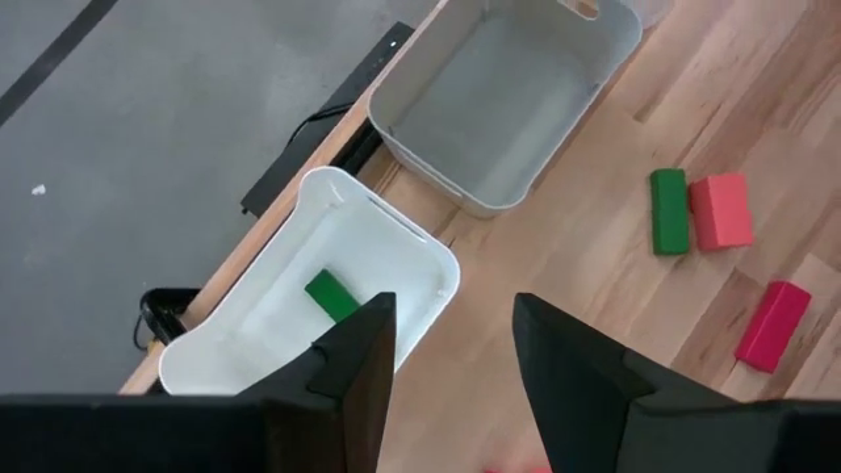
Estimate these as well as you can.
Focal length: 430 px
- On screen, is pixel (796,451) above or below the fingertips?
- Pixel (796,451) appears below the fingertips in the picture.
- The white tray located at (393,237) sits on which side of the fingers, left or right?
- left
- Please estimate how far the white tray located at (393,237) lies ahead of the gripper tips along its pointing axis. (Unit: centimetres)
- About 25.4 cm, forward only.
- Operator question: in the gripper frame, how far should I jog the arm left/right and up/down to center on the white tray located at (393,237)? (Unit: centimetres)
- You'd move 3.7 cm to the left and 6.9 cm down.
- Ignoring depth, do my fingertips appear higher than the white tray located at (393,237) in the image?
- No.
